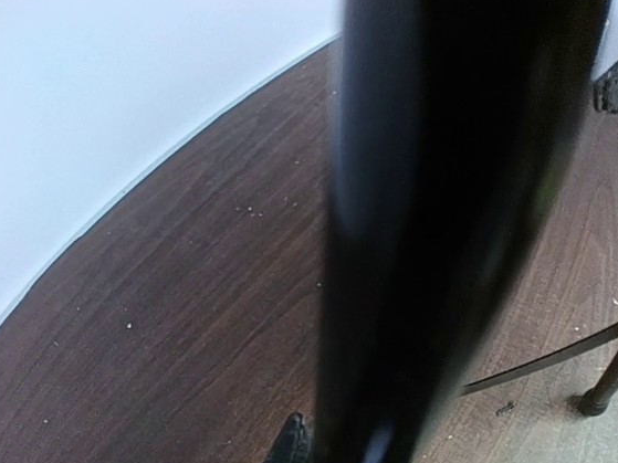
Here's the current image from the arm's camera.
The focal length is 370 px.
Along the camera's viewing axis, the point at <194, 3> is 361 millimetres out.
The estimated depth of the point at <245, 348> from the camera is 246 millimetres.
Relative to the camera, the point at <330, 56> sits at a depth of 500 millimetres.
The depth of the point at <86, 196> is 358 millimetres.
As the crow flies, the point at <330, 56> to the point at <86, 196> is 374 millimetres.
The front-to-back separation from the point at <217, 411> back to the point at <87, 50> is 73 millimetres.
